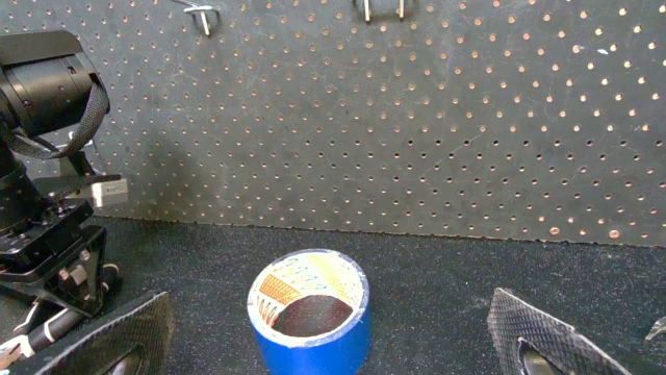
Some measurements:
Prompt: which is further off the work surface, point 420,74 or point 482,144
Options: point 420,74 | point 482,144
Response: point 420,74

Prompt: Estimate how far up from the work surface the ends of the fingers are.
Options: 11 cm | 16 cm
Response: 16 cm

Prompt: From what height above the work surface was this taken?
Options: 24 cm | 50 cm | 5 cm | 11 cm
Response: 24 cm

